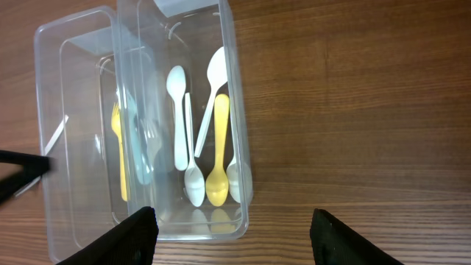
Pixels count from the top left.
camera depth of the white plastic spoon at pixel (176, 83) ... 36.6 cm
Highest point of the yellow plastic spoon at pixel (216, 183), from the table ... 1.6 cm
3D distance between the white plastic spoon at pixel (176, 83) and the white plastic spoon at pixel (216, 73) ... 6.6 cm
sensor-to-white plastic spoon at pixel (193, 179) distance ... 35.1 cm
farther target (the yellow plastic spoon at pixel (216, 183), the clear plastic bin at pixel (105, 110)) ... the clear plastic bin
